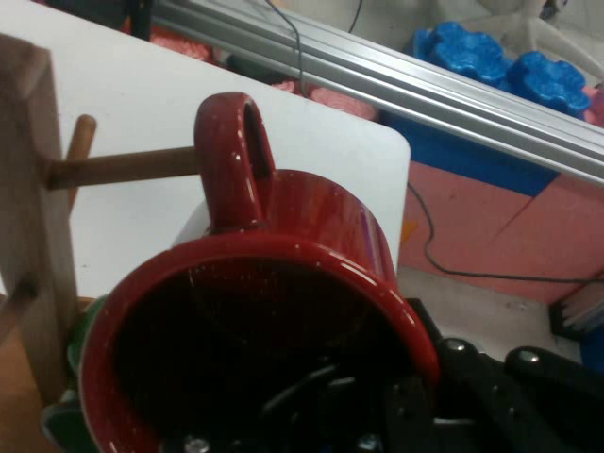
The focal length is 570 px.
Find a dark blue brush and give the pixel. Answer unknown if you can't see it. unknown
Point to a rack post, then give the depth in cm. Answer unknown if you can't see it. (28, 208), 19.8 cm
